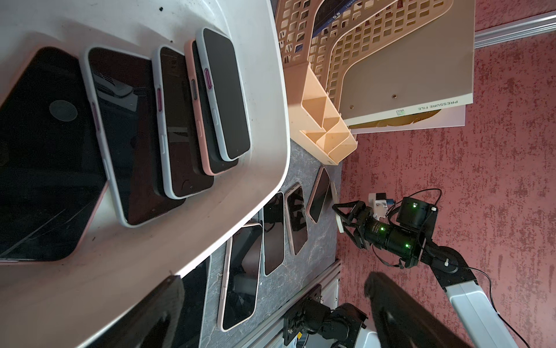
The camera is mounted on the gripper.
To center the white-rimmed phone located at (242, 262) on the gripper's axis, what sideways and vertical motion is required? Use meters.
left by 0.056 meters, down by 0.183 meters
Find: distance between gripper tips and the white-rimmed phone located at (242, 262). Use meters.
0.252 meters
